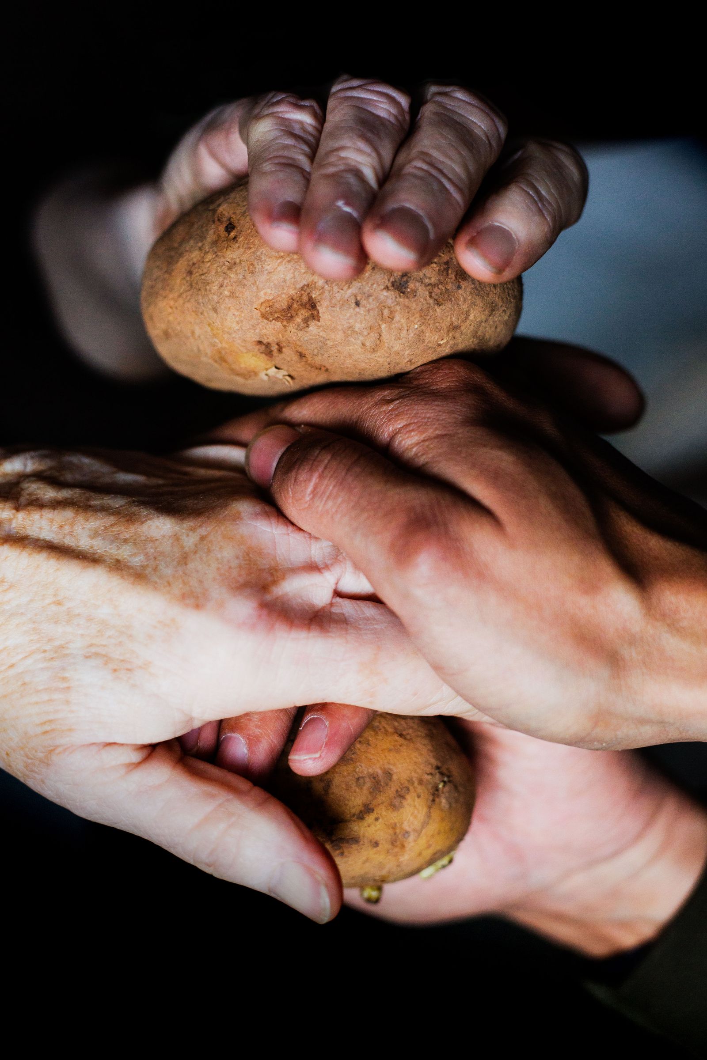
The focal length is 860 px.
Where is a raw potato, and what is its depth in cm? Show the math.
Pixel: (301, 311)
Edges: (142, 292), (511, 330)
Size in pixels = √((511 - 142)² + (330 - 292)²) = 371 px
True size ≈ 10.5 cm
Distance = focal length × true size / size in pixels = 860 × 10.5 / 371 = 24.3 cm
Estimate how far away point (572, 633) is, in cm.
19.8
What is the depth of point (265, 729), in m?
0.257
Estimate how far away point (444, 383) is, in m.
0.237
